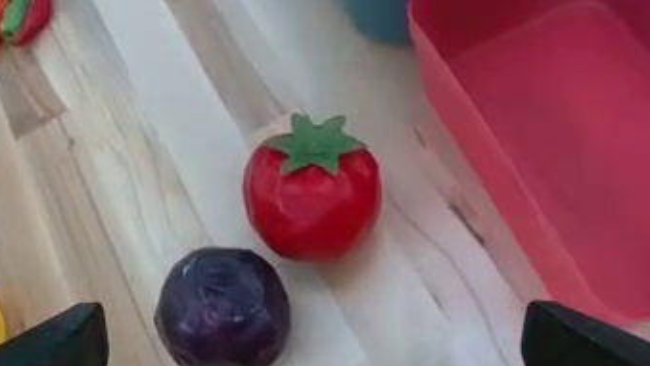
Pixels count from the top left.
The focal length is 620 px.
Can you see whether the spot at pixel [50, 117] or the spot at pixel [445, 179] is farther from the camera?
[A] the spot at pixel [445, 179] [B] the spot at pixel [50, 117]
[B]
Can you see whether the spot at pixel [518, 100] or the spot at pixel [319, 138] is farther from the camera?
[A] the spot at pixel [518, 100] [B] the spot at pixel [319, 138]
[A]
Can you see whether the spot at pixel [267, 100] or the spot at pixel [472, 359] is farther from the camera?
[A] the spot at pixel [472, 359] [B] the spot at pixel [267, 100]
[B]
Estimate depth: the spot at pixel [495, 181].
[A] 20.6 inches [B] 12.0 inches
[B]
